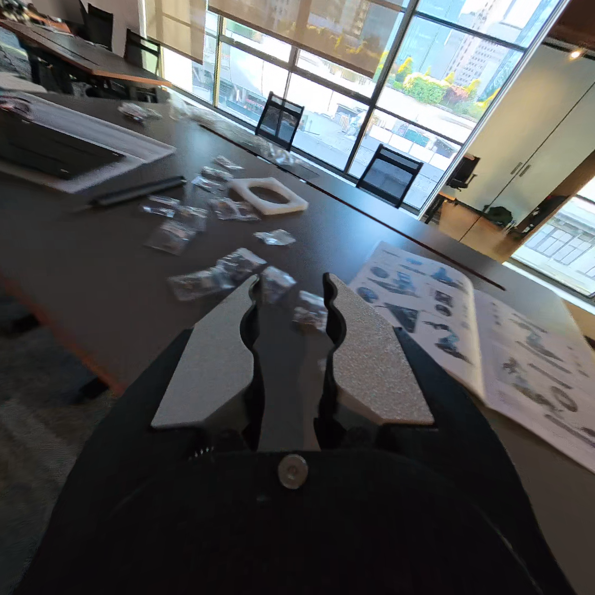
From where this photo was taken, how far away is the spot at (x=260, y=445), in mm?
About 187 mm
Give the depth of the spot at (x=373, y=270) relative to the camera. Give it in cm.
About 42.8 cm
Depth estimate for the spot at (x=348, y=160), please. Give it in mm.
About 3446 mm
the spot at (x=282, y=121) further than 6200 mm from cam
No
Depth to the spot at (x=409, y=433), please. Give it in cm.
About 6.1 cm
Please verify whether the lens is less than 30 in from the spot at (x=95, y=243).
Yes
